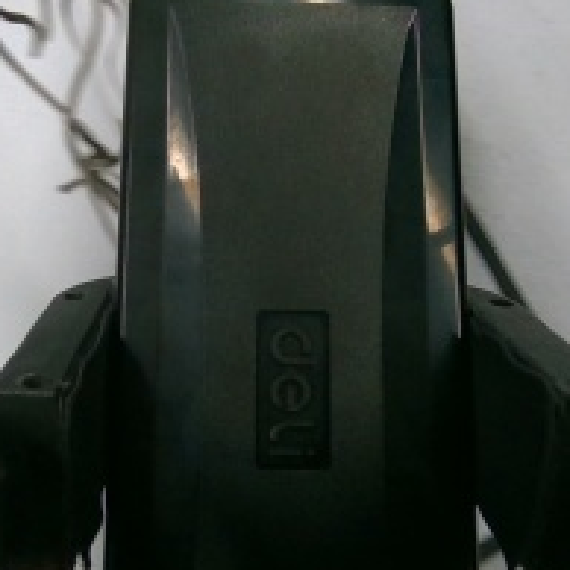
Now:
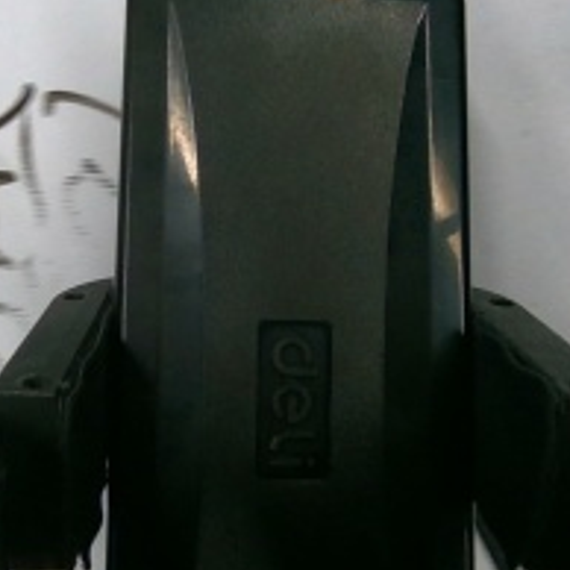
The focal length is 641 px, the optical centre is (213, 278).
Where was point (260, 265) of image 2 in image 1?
moved
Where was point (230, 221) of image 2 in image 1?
moved
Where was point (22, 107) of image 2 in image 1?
out of view
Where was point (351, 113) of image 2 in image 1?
moved
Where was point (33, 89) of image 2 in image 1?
out of view
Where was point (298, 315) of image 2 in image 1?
moved
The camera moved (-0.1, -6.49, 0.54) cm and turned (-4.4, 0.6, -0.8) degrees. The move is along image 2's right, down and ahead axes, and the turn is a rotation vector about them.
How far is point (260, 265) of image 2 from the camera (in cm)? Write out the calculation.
Same point in image 1: it moved, so can't triangulate
Depth by eye ≈ 7.8 cm
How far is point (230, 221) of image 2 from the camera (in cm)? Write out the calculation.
Same point in image 1: it moved, so can't triangulate
Depth by eye ≈ 7.9 cm
